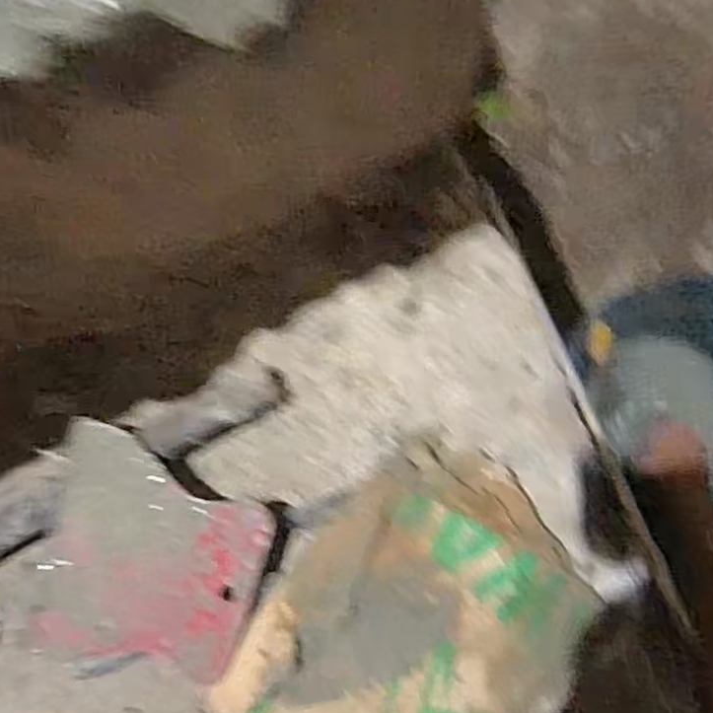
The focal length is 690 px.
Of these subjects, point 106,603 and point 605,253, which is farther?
point 605,253

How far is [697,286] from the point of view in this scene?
79.9 cm

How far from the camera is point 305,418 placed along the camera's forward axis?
379 millimetres

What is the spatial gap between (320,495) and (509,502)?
0.338 ft

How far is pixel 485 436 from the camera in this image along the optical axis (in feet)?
1.24

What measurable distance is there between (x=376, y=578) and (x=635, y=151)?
76.0 cm

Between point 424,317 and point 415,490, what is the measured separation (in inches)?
3.87

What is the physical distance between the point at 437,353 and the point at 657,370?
590mm

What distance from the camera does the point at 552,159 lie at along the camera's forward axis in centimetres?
91.5

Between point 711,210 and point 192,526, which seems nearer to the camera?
point 192,526

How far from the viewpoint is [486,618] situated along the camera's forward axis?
1.135 feet

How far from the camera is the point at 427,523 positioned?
338 mm

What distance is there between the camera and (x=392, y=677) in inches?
13.97

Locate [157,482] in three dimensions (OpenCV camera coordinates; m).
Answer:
(-0.098, 0.064, 0.344)

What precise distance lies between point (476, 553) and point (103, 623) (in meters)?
0.20

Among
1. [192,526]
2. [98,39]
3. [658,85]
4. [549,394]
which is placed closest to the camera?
[98,39]

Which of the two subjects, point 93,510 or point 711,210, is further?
point 711,210

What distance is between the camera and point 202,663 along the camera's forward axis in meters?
0.35

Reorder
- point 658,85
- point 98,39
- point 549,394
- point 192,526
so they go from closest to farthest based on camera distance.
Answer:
point 98,39, point 192,526, point 549,394, point 658,85

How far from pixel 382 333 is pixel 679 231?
0.68 metres

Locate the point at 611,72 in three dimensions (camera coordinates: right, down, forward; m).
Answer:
(0.331, -0.363, 0.899)

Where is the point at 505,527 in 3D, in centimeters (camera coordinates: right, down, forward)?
(7.7, 8.8, 34.5)

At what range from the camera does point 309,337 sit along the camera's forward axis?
38.2cm
